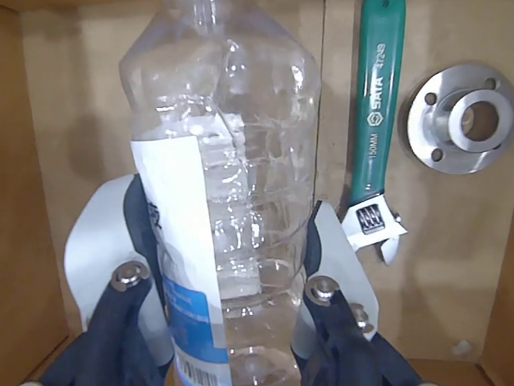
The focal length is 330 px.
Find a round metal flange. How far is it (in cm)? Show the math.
Pixel: (458, 107)
Edges: (462, 64), (462, 173)
Size in pixels = 173 - 64 = 109 px
True size ≈ 5.8 cm
Depth = focal length · true size / size in pixels = 330 · 5.8 / 109 = 17.6 cm
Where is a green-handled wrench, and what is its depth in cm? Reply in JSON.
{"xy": [369, 222], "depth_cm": 19.1}
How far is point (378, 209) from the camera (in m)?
0.19
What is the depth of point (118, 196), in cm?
10.7
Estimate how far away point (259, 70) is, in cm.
9.2
